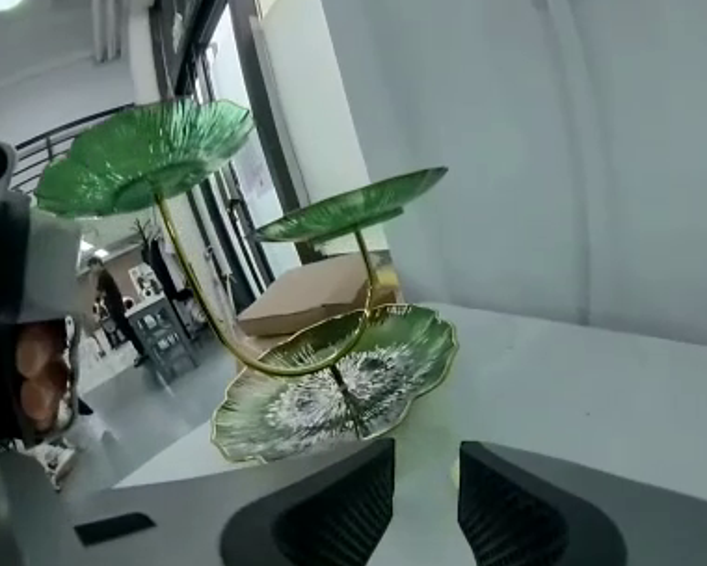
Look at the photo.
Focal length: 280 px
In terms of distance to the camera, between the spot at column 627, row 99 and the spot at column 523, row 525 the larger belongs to the spot at column 627, row 99.
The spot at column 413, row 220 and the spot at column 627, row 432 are 0.443 m apart.
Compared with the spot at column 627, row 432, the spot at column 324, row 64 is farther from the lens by 0.847 m.
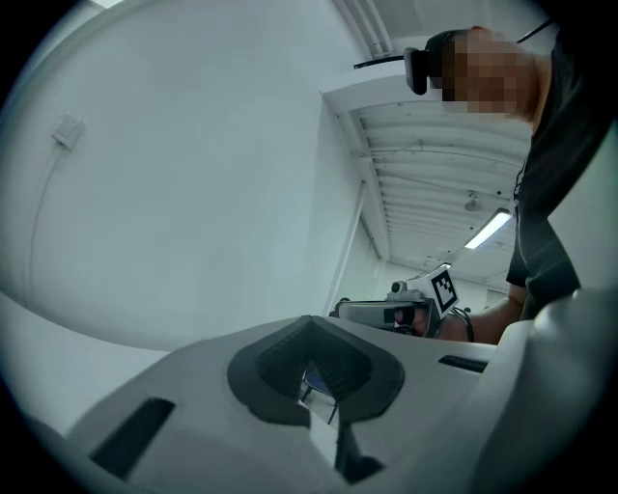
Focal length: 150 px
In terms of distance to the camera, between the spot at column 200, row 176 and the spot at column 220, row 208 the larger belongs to the spot at column 220, row 208.
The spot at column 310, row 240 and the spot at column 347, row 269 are 1.463 m apart.
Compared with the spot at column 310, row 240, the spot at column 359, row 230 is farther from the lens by 1.440 m.
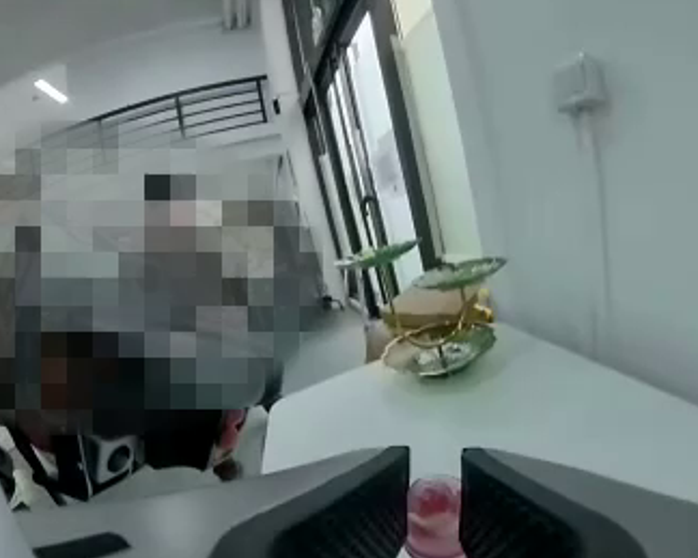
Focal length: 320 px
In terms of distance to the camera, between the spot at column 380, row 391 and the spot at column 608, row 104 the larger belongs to the spot at column 380, row 391.
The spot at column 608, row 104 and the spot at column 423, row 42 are 1.352 m apart.
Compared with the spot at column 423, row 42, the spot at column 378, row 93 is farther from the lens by 0.582 m.
